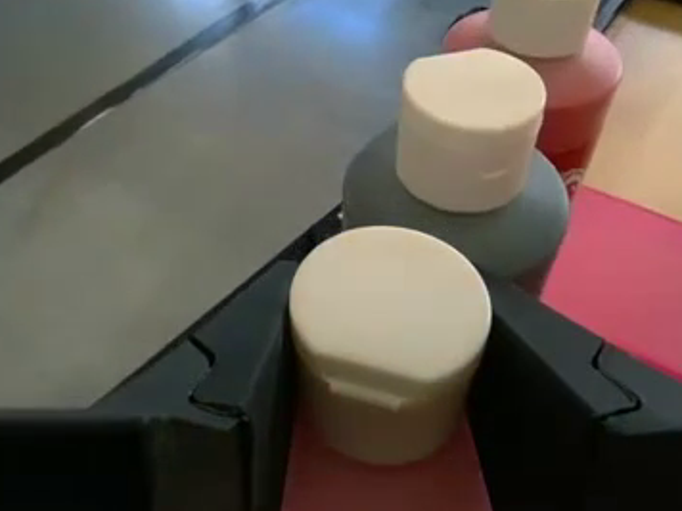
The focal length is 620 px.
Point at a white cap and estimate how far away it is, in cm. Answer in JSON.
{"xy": [389, 297], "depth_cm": 8.2}
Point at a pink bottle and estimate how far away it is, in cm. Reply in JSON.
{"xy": [533, 23], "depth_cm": 15.6}
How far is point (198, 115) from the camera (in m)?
1.732
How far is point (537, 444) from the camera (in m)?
0.073
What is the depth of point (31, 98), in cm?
180.2
